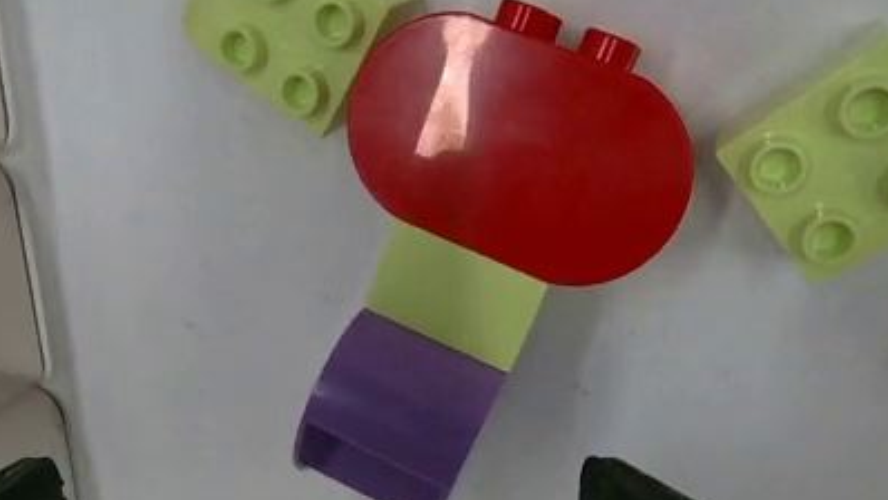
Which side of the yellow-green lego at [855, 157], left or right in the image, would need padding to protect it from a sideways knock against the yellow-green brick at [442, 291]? left
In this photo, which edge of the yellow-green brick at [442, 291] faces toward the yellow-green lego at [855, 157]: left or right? right
